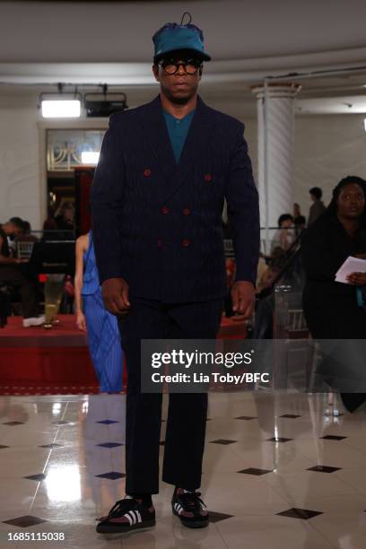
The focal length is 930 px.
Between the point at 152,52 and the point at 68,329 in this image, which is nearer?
the point at 68,329

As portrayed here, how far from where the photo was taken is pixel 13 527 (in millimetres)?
3373

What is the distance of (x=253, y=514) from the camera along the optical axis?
3.59 meters

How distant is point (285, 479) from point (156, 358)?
4.41 ft

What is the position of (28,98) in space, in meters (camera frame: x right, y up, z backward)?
(-3.33, 3.80, -20.09)

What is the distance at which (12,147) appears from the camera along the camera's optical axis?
2103 centimetres

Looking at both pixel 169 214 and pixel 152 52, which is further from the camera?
pixel 152 52

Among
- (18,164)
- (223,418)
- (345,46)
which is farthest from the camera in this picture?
(18,164)

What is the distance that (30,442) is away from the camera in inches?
206

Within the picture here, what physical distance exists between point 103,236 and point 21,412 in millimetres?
3452

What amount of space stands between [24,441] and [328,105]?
15897 mm

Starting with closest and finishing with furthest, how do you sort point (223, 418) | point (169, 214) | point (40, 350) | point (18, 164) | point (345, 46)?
point (169, 214) → point (223, 418) → point (40, 350) → point (345, 46) → point (18, 164)

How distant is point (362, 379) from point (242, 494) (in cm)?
243

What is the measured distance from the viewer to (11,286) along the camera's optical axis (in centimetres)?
1341

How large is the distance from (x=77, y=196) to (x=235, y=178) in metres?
12.8

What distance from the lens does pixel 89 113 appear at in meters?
15.3

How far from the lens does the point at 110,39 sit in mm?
13461

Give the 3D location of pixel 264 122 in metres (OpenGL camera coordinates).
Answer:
(1.33, 2.50, -15.31)

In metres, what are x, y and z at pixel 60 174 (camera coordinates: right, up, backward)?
(-2.83, 2.31, -21.59)

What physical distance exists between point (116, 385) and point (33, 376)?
7.21 ft

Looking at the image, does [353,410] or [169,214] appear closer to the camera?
[169,214]

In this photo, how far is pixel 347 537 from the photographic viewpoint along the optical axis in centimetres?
324

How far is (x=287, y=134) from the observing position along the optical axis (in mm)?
15250
